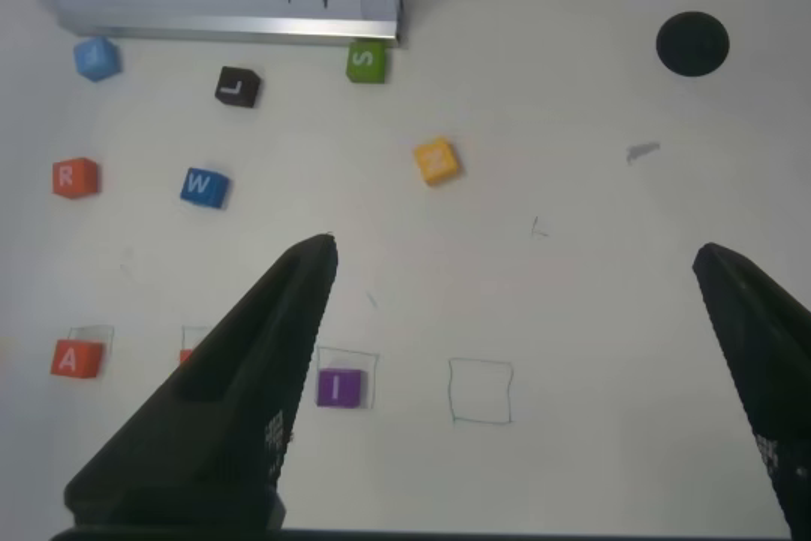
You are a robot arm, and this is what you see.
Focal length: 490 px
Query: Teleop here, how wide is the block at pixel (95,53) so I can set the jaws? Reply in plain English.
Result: Something like 3.6cm.
